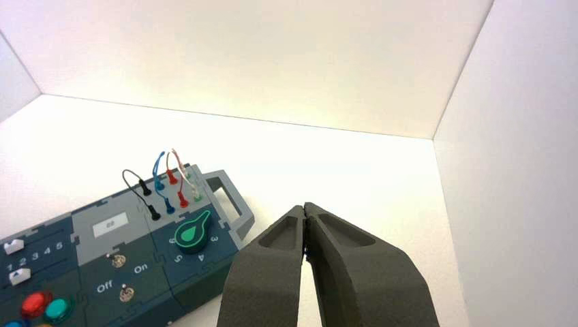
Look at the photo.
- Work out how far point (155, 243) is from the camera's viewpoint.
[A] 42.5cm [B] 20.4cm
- [A]
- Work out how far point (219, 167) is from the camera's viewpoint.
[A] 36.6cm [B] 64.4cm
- [B]
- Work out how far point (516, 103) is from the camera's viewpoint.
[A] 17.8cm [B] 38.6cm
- [B]
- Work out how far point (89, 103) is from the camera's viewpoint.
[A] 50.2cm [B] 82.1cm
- [B]
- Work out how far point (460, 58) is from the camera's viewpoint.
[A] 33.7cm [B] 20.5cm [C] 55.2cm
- [C]
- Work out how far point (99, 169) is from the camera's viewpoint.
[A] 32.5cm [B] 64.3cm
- [B]
